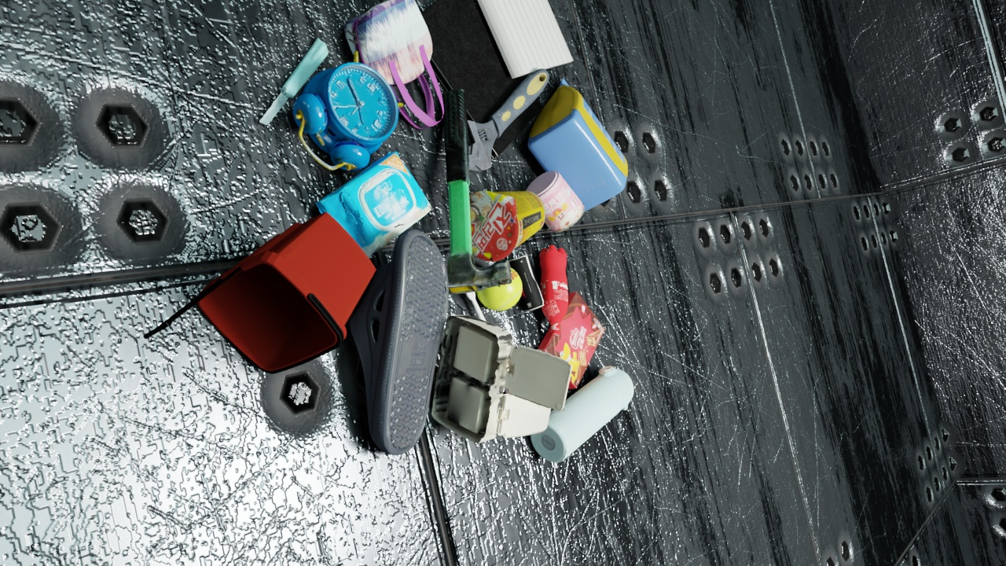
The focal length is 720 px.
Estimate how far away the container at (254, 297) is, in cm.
71.9
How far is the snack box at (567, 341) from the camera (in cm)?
113.9
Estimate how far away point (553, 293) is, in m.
1.090
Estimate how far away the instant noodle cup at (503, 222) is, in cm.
104.3
